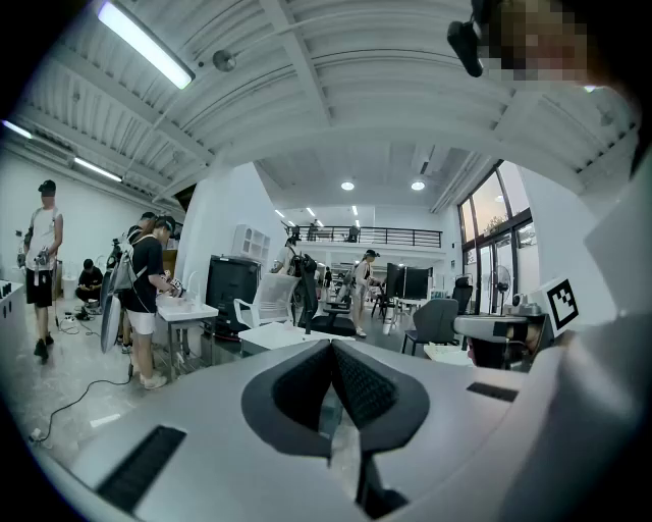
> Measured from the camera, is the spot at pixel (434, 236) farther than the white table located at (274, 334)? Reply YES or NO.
YES.
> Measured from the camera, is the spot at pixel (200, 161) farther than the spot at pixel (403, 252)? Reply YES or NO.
NO.
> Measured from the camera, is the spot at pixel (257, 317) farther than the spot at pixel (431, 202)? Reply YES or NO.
NO.
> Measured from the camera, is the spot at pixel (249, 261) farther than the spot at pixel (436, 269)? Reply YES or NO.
NO.
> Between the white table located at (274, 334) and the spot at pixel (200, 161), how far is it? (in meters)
2.70
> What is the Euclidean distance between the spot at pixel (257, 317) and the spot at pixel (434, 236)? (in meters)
7.08
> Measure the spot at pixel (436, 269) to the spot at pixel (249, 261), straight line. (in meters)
6.74
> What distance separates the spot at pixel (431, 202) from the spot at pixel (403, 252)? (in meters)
2.57
